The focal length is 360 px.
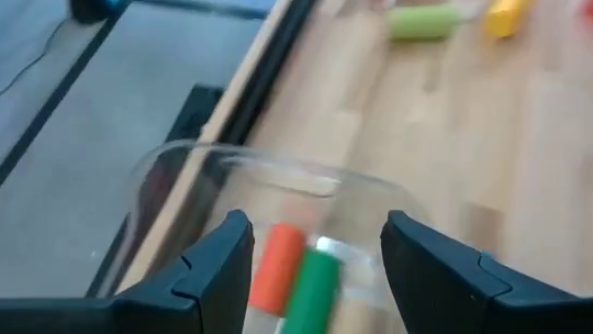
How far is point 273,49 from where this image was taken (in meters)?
0.357

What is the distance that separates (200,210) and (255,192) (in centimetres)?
4.9

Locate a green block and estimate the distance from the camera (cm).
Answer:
[313,288], 24.0 cm

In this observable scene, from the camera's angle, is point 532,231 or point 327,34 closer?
point 532,231

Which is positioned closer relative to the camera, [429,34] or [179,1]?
[429,34]

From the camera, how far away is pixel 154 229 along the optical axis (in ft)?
0.939

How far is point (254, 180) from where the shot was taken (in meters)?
0.314

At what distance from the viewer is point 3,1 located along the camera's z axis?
75.69 inches

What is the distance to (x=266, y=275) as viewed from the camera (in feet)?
0.811

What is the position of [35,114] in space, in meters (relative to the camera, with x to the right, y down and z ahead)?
(-1.149, -0.230, 1.508)

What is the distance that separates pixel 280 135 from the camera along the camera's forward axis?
0.332 m

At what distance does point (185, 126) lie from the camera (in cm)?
69.8

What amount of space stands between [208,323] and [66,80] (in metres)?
1.884

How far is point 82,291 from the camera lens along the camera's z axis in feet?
3.720

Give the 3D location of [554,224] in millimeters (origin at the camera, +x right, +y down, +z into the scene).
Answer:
(191, 43, 268)

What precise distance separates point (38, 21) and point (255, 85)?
2.079m

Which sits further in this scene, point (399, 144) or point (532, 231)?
point (399, 144)

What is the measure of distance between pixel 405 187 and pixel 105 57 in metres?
1.719
